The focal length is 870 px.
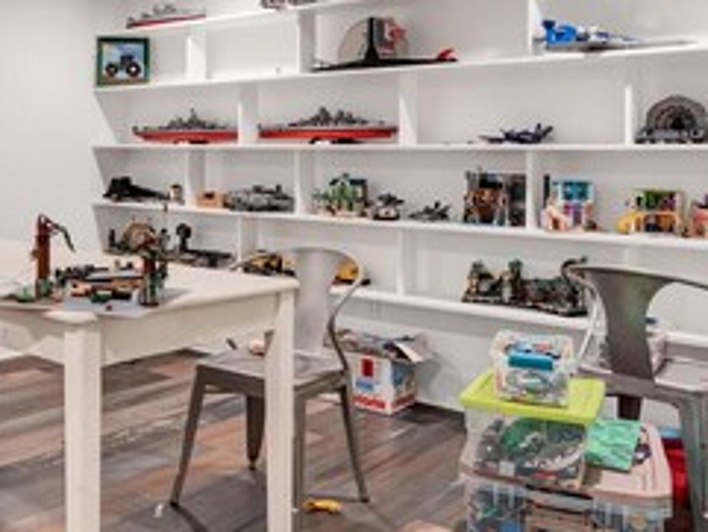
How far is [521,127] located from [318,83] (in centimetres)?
115

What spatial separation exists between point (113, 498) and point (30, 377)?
1756 mm

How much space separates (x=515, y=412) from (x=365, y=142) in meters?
2.34

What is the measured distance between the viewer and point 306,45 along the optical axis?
4653 mm

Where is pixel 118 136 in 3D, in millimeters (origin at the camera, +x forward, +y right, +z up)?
(5592, -1565, 859)

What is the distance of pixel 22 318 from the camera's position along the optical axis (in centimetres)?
215

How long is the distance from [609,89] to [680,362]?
1254mm

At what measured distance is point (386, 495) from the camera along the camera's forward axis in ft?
11.0

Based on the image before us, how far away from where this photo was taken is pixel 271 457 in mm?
2676

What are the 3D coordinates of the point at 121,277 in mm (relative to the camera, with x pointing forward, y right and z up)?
(2307, -629, -33)

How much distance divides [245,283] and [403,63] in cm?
212

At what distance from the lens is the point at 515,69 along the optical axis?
13.9 ft

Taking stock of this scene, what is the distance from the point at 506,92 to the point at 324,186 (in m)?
1.11

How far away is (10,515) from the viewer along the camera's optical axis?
2.89 metres

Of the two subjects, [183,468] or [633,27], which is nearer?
[183,468]

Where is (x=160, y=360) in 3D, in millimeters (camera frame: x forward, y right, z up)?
(5201, -1172, -558)

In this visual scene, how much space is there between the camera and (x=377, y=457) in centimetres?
376

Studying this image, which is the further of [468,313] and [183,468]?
[468,313]

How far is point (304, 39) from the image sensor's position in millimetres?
4618

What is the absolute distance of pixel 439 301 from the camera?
441 centimetres
